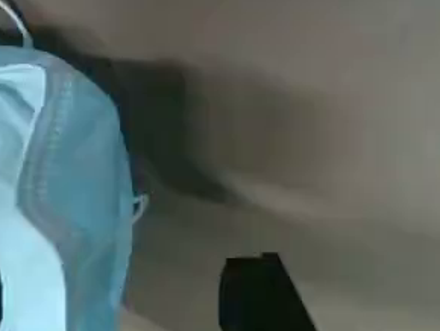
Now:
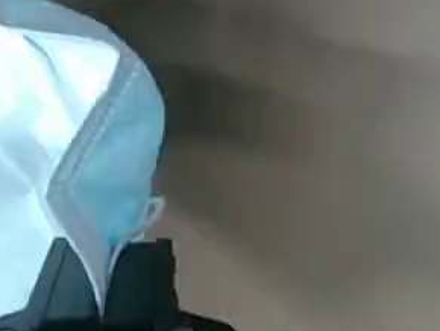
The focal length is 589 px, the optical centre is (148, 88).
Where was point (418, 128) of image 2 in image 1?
[427, 42]
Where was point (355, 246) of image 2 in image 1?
[345, 188]
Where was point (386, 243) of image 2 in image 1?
[382, 184]
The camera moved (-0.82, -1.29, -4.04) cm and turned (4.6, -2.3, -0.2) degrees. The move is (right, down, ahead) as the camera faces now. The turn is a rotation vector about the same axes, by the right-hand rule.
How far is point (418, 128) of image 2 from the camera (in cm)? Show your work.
In image 1: (427, 42)
Lens distortion: small
With the camera's turn undone = (427, 42) rotated by (-4.6, 2.3, 0.2) degrees = (456, 90)
Shift in x = 456 − 418 = 38 px
Pixels from centre = 456 − 148 = 308 px
Depth = (focal length × move right − pixels from centre × move ahead) / shift = (589 × (-0.82) − 308 × (-4.04)) / 38 = (-482.98 − (-1244.32)) / 38 = 761.34 / 38 = 20.0 cm
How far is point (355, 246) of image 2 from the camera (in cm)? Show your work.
In image 1: (345, 188)
Lens distortion: small
With the camera's turn undone = (345, 188) rotated by (-4.6, 2.3, 0.2) degrees = (375, 240)
Shift in x = 375 − 355 = 20 px
Pixels from centre = 375 − 148 = 227 px
Depth = (focal length × move right − pixels from centre × move ahead) / shift = (589 × (-0.82) − 227 × (-4.04)) / 20 = (-482.98 − (-917.08)) / 20 = 434.1 / 20 = 21.7 cm
